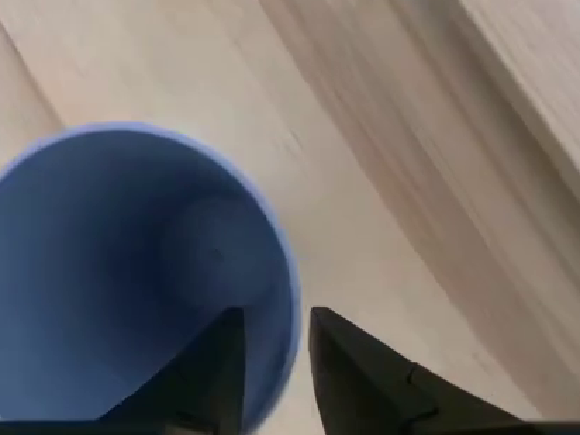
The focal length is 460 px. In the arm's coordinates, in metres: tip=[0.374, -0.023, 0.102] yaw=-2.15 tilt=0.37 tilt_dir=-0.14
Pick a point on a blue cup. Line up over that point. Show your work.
Blue cup: at (176, 252)
Where the gripper would land: (301, 281)
Error right in the picture: about -0.059 m
Error up in the picture: about 0.013 m
Picture right, in the arm's axes = (cos(yaw), sin(yaw)) = (cos(-2.15), sin(-2.15)) = (-0.547, -0.837)
Picture up, in the arm's axes = (-sin(yaw), cos(yaw)) = (0.837, -0.547)
Move = error right * picture right + error up * picture up = -0.059 * (-0.547, -0.837) + 0.013 * (0.837, -0.547) = (0.043, 0.042) m
Goal = tip + move = (0.374, -0.023) + (0.043, 0.042) = (0.417, 0.019) m
Length of the move = sqrt(0.043^2 + 0.042^2) = 0.060 m
Lined up before moving (within 0.02 m)? 0.060 >= 0.02, so no
